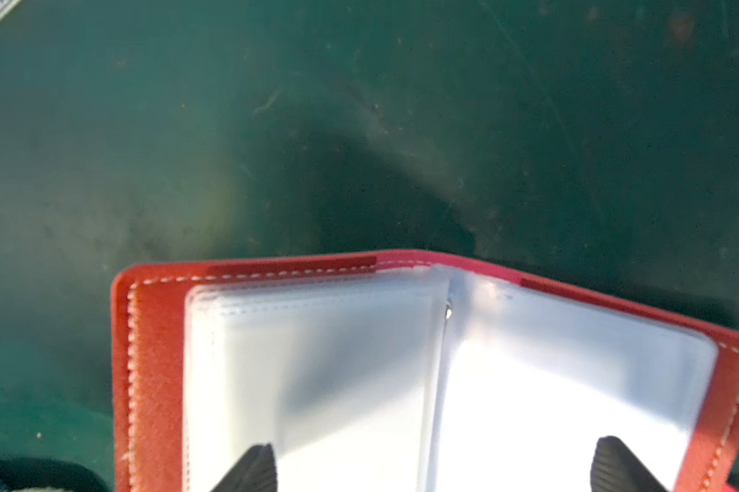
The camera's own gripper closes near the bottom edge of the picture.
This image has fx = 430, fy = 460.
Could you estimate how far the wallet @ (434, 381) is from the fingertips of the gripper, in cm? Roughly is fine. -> ~2 centimeters.
